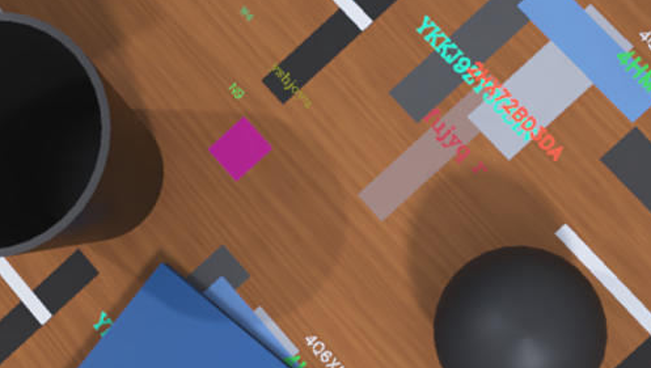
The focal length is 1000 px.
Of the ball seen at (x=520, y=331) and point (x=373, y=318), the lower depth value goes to the ball seen at (x=520, y=331).
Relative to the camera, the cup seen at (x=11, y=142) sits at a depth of 43 cm.
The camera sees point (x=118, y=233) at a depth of 43 cm.
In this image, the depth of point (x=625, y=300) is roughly 42 cm.
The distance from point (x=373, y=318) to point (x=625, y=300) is 11 cm.
